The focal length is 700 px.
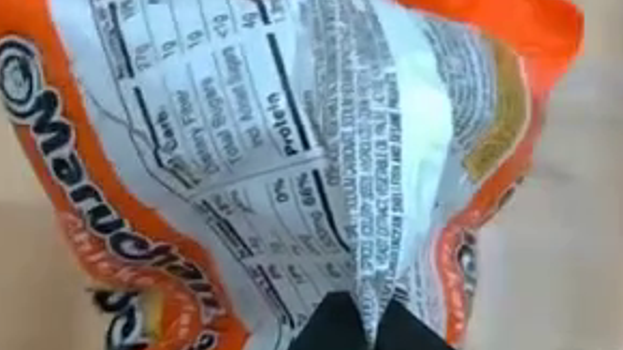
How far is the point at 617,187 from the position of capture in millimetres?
361

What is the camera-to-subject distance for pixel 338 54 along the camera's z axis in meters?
0.105

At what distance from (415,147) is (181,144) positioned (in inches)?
1.43

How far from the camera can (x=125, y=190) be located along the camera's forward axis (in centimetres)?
11.5

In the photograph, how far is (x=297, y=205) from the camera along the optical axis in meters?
0.108

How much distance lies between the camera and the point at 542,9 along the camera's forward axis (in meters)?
0.124

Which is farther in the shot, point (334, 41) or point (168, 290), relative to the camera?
point (168, 290)

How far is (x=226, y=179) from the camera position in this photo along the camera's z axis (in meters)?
0.110

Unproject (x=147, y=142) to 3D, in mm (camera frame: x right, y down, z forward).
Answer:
(-26, -5, 110)

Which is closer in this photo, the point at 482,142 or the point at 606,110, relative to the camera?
the point at 482,142

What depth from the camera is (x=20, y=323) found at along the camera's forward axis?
255 millimetres

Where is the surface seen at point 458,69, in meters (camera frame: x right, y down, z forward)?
(0.023, -0.017, 0.113)

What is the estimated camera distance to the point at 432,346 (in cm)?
8.4

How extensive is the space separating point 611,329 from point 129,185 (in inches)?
11.78

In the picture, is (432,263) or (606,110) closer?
(432,263)

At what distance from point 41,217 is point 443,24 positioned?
0.658 ft

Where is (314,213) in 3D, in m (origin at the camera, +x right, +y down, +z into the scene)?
(0.000, 0.006, 0.107)

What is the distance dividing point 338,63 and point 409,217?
0.025 metres

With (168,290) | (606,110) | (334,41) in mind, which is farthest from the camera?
(606,110)

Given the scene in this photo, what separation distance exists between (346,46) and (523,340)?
0.260m

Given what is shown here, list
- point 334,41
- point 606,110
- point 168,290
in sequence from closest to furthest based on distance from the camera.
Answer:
1. point 334,41
2. point 168,290
3. point 606,110

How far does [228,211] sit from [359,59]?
0.032m

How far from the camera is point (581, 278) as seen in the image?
343 millimetres
